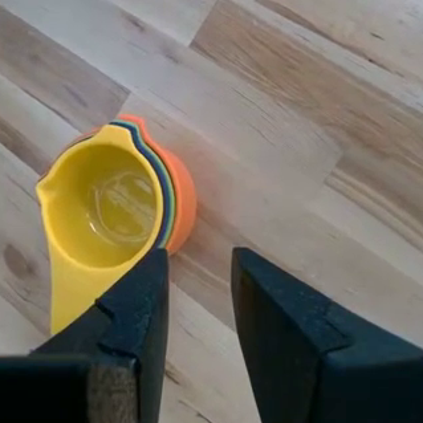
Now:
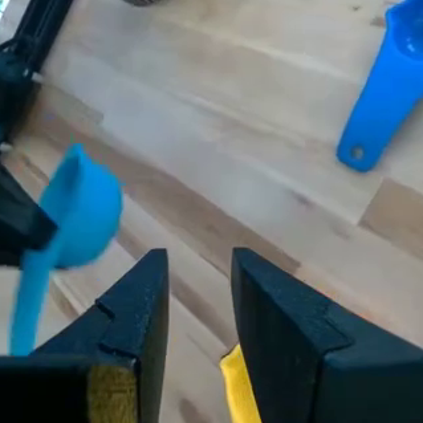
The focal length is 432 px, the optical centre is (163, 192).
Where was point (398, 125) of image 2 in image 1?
out of view
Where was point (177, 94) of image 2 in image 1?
out of view
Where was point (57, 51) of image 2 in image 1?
out of view
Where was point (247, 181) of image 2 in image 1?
[77, 2]
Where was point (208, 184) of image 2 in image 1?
[33, 9]
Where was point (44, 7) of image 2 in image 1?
out of view
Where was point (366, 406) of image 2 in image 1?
on the gripper
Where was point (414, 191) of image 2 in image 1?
[244, 9]
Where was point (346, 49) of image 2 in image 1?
out of view
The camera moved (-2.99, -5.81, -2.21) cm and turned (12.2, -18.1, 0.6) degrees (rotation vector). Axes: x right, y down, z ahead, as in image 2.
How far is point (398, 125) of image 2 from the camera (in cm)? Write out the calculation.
Same point in image 1: out of view, so can't triangulate
Depth ≈ 27.9 cm
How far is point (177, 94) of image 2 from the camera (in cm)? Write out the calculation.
Same point in image 1: out of view, so can't triangulate
Depth ≈ 42.8 cm
